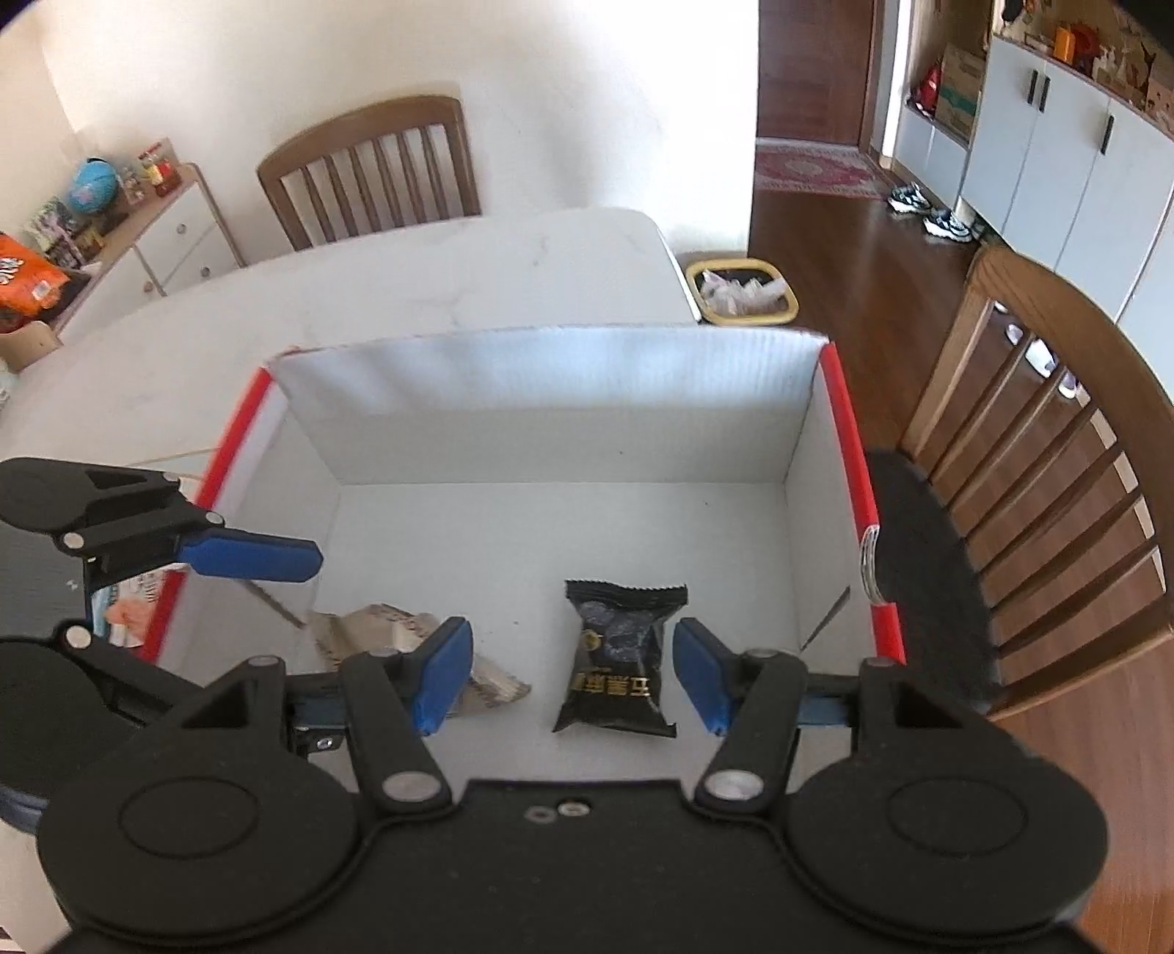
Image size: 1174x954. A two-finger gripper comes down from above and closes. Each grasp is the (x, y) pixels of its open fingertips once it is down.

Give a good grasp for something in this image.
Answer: [[555, 661], [684, 670]]

